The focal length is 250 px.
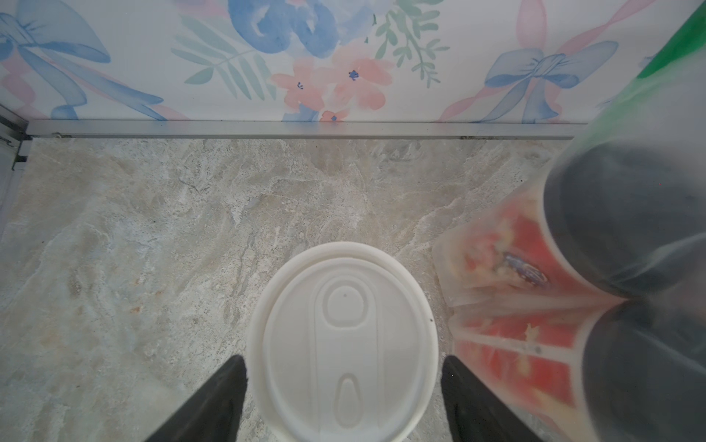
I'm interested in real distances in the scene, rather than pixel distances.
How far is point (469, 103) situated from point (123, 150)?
1.508 feet

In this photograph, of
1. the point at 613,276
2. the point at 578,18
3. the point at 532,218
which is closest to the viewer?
the point at 613,276

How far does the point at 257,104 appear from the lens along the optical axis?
324 mm

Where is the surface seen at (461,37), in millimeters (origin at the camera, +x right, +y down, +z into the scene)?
(122, -188, 264)

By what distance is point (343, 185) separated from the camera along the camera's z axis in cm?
31.8

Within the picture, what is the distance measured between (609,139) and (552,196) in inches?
1.38

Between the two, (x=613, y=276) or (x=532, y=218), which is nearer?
(x=613, y=276)

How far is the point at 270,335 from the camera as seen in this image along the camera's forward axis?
4.02 inches

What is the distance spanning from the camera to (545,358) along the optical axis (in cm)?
14.8

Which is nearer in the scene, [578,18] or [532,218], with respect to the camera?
[532,218]

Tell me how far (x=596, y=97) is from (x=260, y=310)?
51.2cm

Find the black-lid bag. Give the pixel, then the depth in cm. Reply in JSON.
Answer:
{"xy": [535, 336], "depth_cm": 16.2}

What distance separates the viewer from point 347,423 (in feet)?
0.32

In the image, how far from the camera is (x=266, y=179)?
0.31 meters

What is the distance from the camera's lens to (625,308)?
125 millimetres

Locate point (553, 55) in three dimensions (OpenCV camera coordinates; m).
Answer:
(0.244, -0.187, 0.292)

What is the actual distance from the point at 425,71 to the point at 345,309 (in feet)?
0.98

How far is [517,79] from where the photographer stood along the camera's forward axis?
32.0cm
